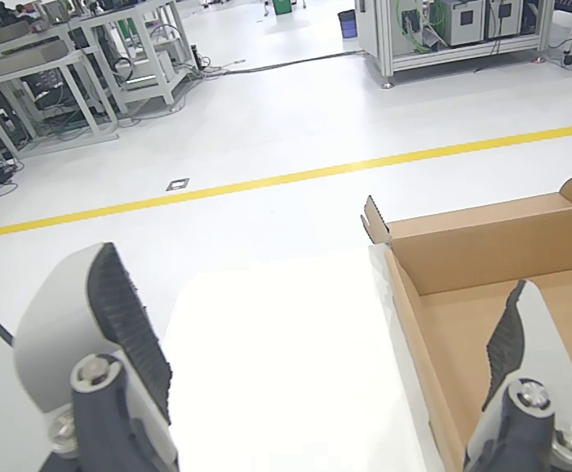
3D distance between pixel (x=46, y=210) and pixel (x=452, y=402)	2.7m
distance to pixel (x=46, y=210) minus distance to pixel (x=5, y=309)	0.7m
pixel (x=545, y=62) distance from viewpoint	2.7m
